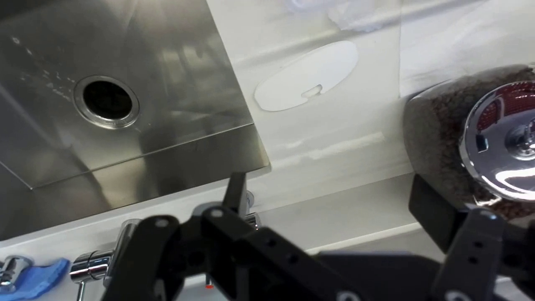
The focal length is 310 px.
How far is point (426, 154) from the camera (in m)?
0.416
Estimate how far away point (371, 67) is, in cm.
41.4
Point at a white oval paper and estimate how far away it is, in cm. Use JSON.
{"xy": [305, 75], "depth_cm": 41.2}
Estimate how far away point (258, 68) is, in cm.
39.9
